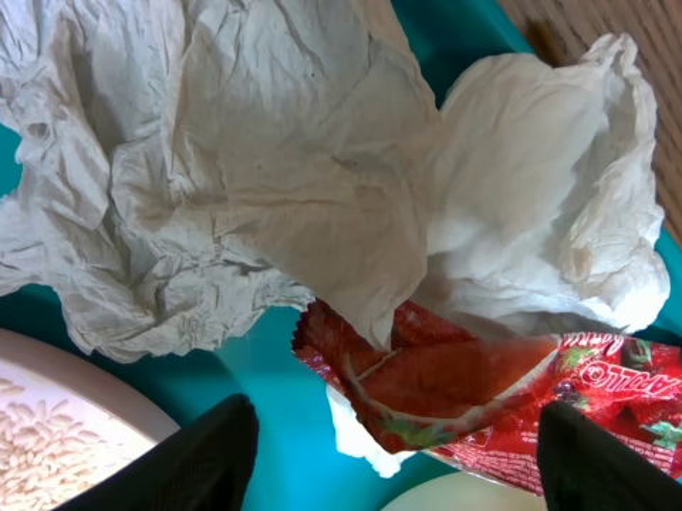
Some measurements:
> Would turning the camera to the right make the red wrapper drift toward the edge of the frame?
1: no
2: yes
1
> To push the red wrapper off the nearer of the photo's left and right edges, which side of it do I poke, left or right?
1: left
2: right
1
